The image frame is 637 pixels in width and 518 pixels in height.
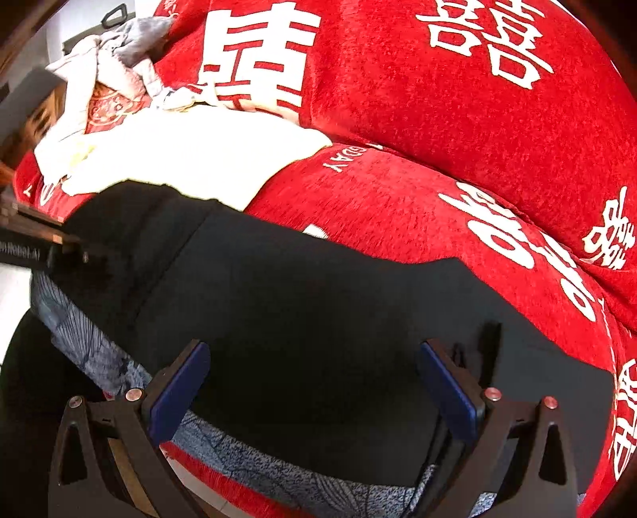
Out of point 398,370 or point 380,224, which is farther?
point 380,224

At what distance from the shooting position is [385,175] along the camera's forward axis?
1.075 feet

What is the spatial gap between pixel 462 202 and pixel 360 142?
216 millimetres

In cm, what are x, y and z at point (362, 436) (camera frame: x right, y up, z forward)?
(2.7, -9.0, 11.0)

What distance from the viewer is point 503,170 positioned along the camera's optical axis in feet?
0.955

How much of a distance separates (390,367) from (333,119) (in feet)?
1.437

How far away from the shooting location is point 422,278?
0.567ft

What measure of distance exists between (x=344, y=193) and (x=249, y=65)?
15.87 inches

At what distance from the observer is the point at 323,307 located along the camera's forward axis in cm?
15.4

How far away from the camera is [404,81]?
28.9 centimetres

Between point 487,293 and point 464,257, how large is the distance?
76mm

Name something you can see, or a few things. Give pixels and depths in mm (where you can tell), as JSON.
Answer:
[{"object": "grey patterned cloth", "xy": [92, 351]}, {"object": "pants", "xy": [318, 302], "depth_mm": 155}]

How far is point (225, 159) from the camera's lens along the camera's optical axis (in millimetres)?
321

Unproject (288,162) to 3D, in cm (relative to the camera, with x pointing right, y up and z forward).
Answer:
(-3.5, 15.5, 32.5)

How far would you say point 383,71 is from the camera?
296 mm

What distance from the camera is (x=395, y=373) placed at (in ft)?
0.435

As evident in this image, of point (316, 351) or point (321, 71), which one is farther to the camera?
point (321, 71)

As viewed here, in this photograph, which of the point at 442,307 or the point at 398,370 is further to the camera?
the point at 442,307
